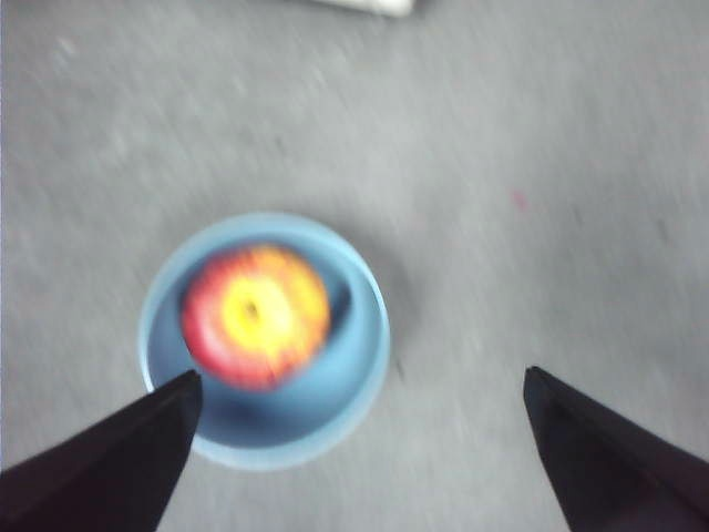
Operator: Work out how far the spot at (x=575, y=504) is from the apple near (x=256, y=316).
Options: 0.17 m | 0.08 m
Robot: 0.17 m
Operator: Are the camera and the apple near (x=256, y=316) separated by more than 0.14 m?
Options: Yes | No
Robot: Yes
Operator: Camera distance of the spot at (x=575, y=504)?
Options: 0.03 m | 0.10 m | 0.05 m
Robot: 0.10 m
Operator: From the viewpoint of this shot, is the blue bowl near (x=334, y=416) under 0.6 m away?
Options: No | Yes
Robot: Yes
